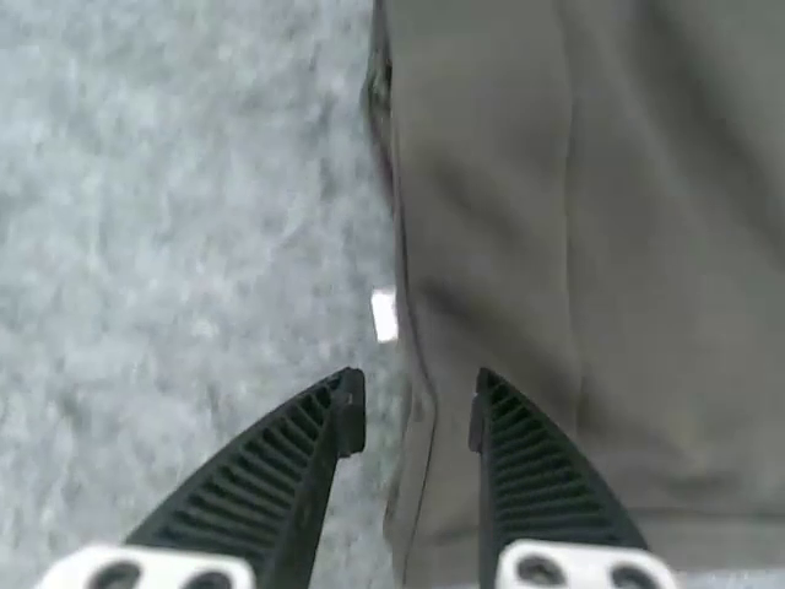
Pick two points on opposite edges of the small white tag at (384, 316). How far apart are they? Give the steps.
True span ~ 1.8 cm
Edges: (382, 288), (386, 342)
Span in pixels = sqrt((386 - 382)**2 + (342 - 288)**2) = 54 px
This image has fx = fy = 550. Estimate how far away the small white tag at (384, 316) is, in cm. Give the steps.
Distance = focal length * true span / span in pixels = 550 * 1.8 / 54 = 18.3 cm
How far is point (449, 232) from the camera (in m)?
0.167
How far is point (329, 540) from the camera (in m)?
0.193
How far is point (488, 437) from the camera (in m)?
0.109
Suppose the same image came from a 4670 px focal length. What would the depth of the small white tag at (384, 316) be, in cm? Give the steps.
Distance = focal length * true span / span in pixels = 4670 * 1.8 / 54 = 155.7 cm
